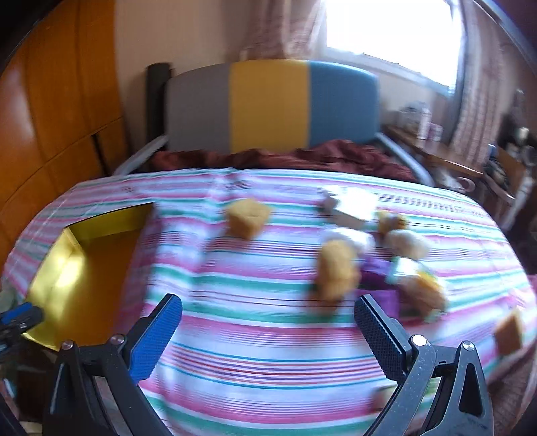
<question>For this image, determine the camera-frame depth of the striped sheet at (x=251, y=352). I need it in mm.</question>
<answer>192 mm</answer>
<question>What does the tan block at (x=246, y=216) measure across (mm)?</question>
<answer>64 mm</answer>
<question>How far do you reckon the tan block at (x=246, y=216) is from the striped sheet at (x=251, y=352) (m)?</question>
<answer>0.192 m</answer>
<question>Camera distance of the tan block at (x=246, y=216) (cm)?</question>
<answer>31.0 cm</answer>
